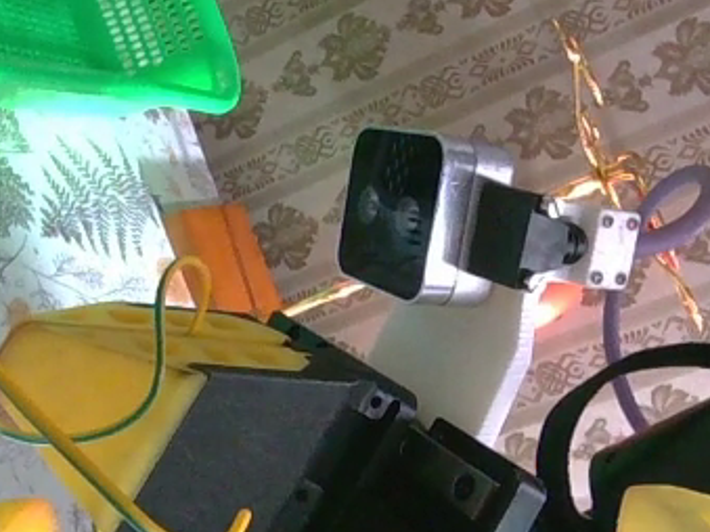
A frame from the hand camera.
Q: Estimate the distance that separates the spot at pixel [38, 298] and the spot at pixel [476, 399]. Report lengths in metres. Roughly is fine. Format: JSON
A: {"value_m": 0.35}
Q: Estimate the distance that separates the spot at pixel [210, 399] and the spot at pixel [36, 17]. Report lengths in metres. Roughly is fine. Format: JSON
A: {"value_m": 0.50}
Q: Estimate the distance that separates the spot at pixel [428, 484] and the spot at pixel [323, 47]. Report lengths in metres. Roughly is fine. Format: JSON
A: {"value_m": 0.66}
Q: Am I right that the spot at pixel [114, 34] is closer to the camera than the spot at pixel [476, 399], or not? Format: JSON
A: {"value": false}
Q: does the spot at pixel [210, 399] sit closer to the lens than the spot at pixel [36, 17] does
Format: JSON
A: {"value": true}
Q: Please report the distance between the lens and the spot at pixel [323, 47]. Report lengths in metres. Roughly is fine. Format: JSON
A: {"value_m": 0.79}
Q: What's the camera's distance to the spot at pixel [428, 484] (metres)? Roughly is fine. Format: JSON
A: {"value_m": 0.18}
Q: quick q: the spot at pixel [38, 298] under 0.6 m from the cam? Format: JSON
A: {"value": true}
